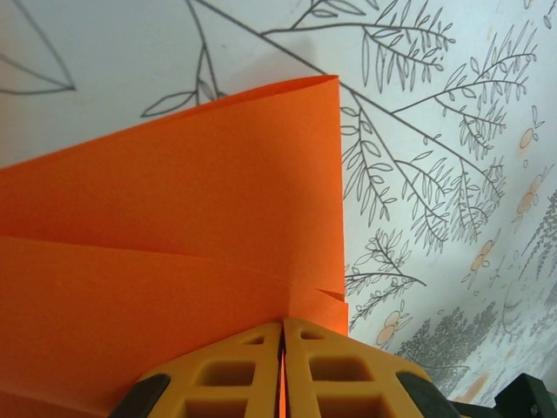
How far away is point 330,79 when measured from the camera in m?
0.068

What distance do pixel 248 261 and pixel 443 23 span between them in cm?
7.2

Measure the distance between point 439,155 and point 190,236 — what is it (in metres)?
0.078

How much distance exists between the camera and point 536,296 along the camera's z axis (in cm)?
26.2

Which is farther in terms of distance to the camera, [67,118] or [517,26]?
[517,26]

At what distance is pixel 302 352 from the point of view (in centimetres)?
7.2

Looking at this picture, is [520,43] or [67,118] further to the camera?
[520,43]

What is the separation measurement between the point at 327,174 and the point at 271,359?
1.64 inches

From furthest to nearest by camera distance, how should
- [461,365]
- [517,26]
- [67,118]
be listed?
[461,365] > [517,26] > [67,118]

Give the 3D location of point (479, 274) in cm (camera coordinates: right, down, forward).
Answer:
(10.1, 3.2, 16.8)

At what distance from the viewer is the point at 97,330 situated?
0.062 metres

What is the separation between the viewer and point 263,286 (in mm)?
81

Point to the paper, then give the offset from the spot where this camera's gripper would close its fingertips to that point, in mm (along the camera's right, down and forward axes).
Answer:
(174, 218), offset (-20, -33, -31)

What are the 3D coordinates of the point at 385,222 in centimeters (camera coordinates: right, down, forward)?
(3.3, 0.4, 10.1)

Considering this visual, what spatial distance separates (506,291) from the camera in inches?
8.17

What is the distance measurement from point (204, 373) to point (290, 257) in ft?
0.102

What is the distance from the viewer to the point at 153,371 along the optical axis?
0.066 meters

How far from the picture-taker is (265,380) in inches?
2.45
